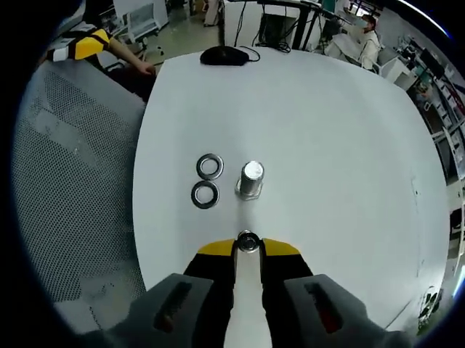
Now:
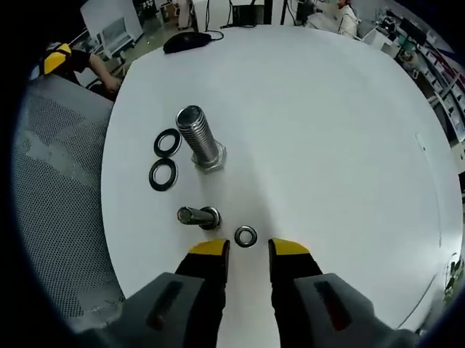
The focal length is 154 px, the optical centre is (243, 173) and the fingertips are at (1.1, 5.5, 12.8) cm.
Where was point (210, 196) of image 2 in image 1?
[244, 219]
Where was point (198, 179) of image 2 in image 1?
[236, 204]
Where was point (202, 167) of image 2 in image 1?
[241, 195]
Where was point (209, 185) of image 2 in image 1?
[245, 210]
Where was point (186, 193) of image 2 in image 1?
[224, 214]
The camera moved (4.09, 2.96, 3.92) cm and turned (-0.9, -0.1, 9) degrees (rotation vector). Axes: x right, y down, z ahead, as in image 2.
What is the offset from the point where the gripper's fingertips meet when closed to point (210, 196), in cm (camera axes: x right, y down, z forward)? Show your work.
Match in image 1: (244, 219)
Lens distortion: small
With the camera's turn undone = (244, 219) rotated by (0.9, 0.1, -9) degrees = (251, 216)
Disparity in x = 251 - 210 = 41 px
Pixels from centre = 251 - 243 = 8 px
Depth = (focal length × move right - pixels from centre × move ahead) / disparity = (154 × 4.09 - 8 × 3.92) / 41 = (629.86 - 31.36) / 41 = 598.5 / 41 = 14.6 cm
Right of the camera = (x - centre x) × depth / focal length = (210 - 243) × 14.6 / 154 = -3.1 cm
Down from the camera = (y - centre y) × depth / focal length = (196 - 173) × 14.6 / 154 = 2.2 cm
Offset = (right, down, depth) - fingertips = (-3.1, 2.2, 14.6) - (1.1, 5.5, 12.8) = (-4.2, -3.3, 1.8) cm
Would the fingertips close on that exact spot? no
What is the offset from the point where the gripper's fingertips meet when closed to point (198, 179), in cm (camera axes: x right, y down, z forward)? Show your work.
Match in image 1: (236, 204)
Lens distortion: small
With the camera's turn undone = (236, 204) rotated by (0.9, 0.1, -9) degrees = (241, 202)
Disparity in x = 241 - 198 = 43 px
Pixels from centre = 241 - 243 = -2 px
Depth = (focal length × move right - pixels from centre × move ahead) / disparity = (154 × 4.09 - (-2) × 3.92) / 43 = (629.86 - (-7.84)) / 43 = 637.7 / 43 = 14.8 cm
Right of the camera = (x - centre x) × depth / focal length = (198 - 243) × 14.8 / 154 = -4.3 cm
Down from the camera = (y - centre y) × depth / focal length = (179 - 173) × 14.8 / 154 = 0.6 cm
Offset = (right, down, depth) - fingertips = (-4.3, 0.6, 14.8) - (1.1, 5.5, 12.8) = (-5.4, -4.9, 2.0) cm
Would the fingertips close on that exact spot? no
